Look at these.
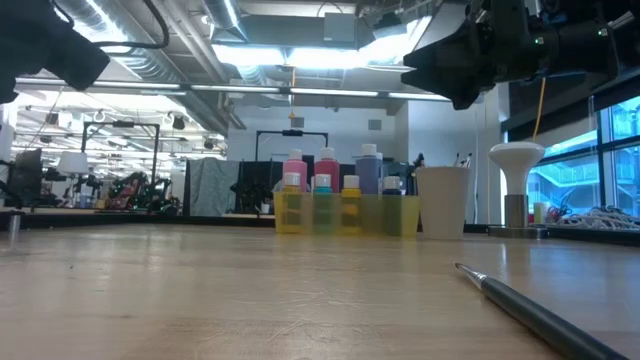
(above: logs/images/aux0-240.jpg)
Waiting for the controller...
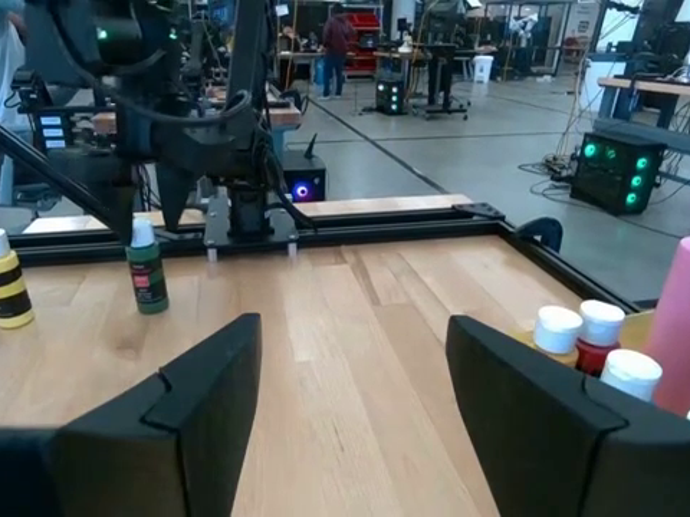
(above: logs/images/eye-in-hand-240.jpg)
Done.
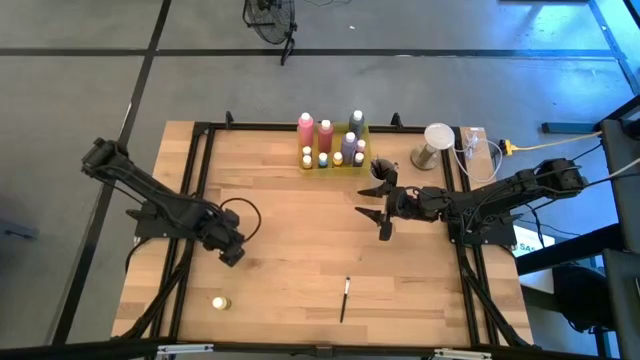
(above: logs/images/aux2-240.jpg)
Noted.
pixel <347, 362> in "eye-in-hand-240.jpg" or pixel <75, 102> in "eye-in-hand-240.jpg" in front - Pixel <347, 362> in "eye-in-hand-240.jpg".
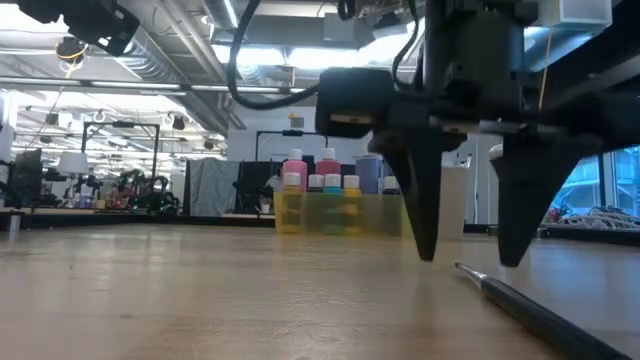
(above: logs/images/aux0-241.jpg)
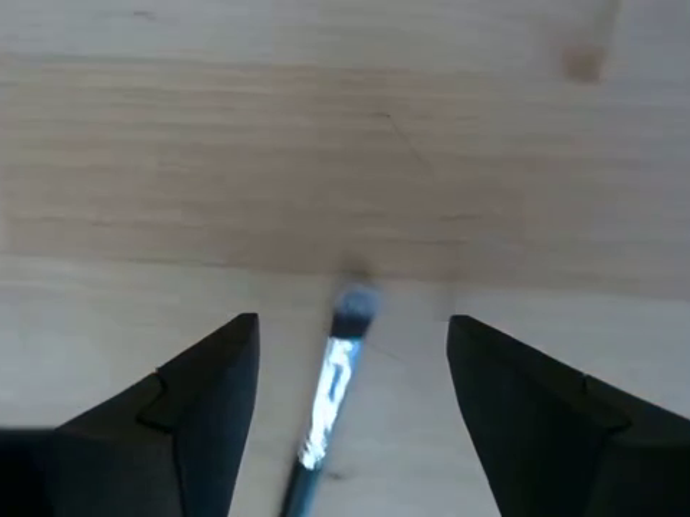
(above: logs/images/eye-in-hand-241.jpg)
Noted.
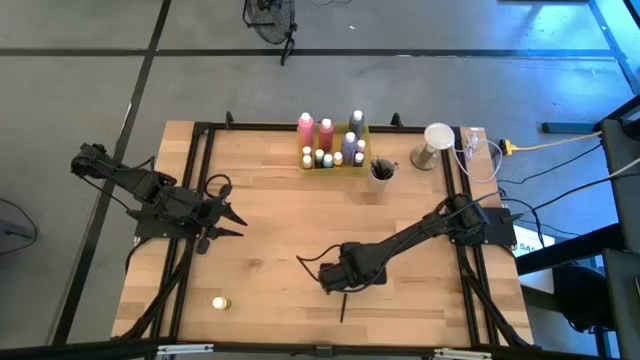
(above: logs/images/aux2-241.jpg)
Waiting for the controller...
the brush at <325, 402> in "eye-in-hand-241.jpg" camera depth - 4.9 inches.
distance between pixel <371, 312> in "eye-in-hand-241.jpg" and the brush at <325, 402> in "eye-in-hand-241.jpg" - 1.2 inches.
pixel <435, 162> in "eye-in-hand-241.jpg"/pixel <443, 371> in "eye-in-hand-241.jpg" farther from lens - Pixel <443, 371> in "eye-in-hand-241.jpg".
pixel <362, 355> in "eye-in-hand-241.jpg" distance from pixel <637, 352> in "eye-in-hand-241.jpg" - 2.7 inches.
